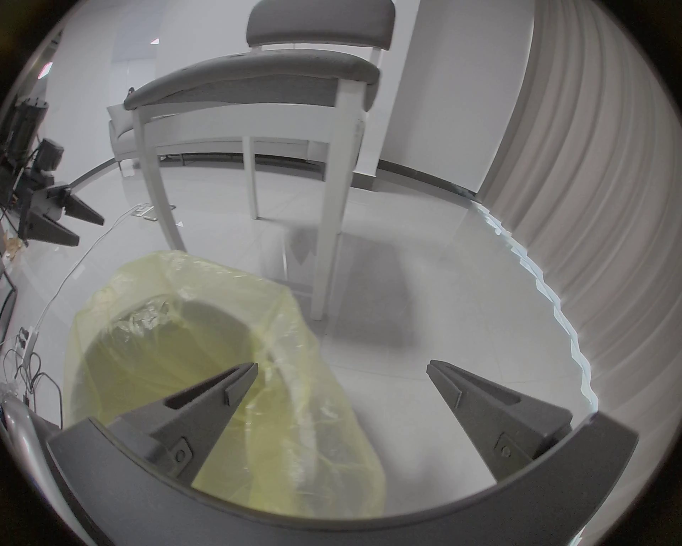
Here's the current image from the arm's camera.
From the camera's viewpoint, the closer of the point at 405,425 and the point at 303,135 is the point at 303,135.
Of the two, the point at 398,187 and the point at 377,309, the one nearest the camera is the point at 377,309.
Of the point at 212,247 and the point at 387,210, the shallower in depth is the point at 212,247.
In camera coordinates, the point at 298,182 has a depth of 39.9 in.
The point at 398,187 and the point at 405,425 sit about 54.9 in from each other.
